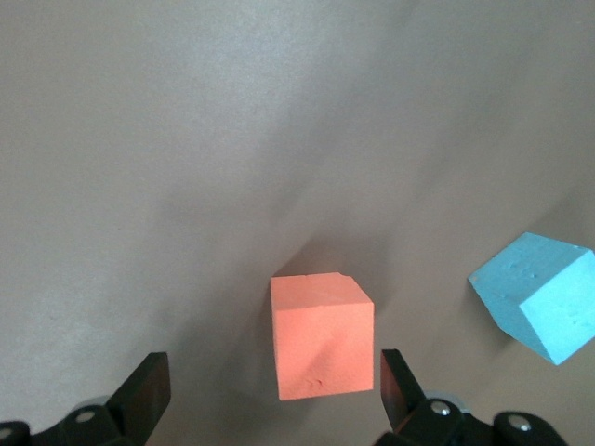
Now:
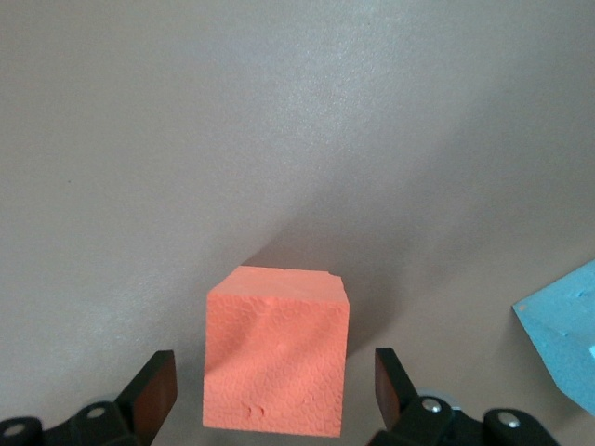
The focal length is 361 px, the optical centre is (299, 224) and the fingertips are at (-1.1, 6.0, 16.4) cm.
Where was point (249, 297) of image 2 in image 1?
[304, 308]
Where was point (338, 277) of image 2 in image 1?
[349, 277]
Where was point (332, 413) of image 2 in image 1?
[367, 374]
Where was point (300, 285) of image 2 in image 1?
[330, 290]
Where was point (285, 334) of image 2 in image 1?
[331, 329]
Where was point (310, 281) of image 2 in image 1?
[333, 284]
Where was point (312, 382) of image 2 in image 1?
[353, 357]
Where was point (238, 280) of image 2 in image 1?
[284, 293]
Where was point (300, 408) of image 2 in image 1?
[346, 375]
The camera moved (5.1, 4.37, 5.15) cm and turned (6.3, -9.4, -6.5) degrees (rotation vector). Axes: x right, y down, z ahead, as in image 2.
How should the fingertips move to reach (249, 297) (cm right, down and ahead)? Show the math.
In image 1: (304, 308)
Lens distortion: small
Without the rotation = (304, 308) rotated by (-6.3, 9.4, 6.5) degrees = (353, 356)
Parallax in x = 353 - 249 = 104 px
Pixels from centre = 353 - 299 = 54 px
Depth = (focal length · move right - pixels from centre · move ahead) / parallax = (361 · 5.1 - 54 · 5.15) / 104 = (1841.1 - 278.1) / 104 = 1563 / 104 = 15.0 cm
Right of the camera = (x - centre x) · depth / focal length = (249 - 299) · 15.0 / 361 = -2.1 cm
Down from the camera = (y - centre y) · depth / focal length = (297 - 224) · 15.0 / 361 = 3.0 cm
From the fingertips = (right, down, depth) - fingertips = (-2.1, 3.0, 15.0) - (-1.1, 6.0, 16.4) = (-1.0, -3.0, -1.4) cm
Between the fingers? no
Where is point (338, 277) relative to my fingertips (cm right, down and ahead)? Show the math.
In image 1: (349, 277)
Lens distortion: small
Without the rotation = (349, 277) rotated by (-6.3, 9.4, 6.5) degrees = (404, 330)
Parallax in x = 404 - 338 = 66 px
Pixels from centre = 404 - 299 = 105 px
Depth = (focal length · move right - pixels from centre · move ahead) / parallax = (361 · 5.1 - 105 · 5.15) / 66 = (1841.1 - 540.75) / 66 = 1300.35 / 66 = 19.7 cm
Right of the camera = (x - centre x) · depth / focal length = (338 - 299) · 19.7 / 361 = 2.1 cm
Down from the camera = (y - centre y) · depth / focal length = (277 - 224) · 19.7 / 361 = 2.9 cm
From the fingertips = (right, down, depth) - fingertips = (2.1, 2.9, 19.7) - (-1.1, 6.0, 16.4) = (3.2, -3.1, 3.3) cm
Between the fingers? no
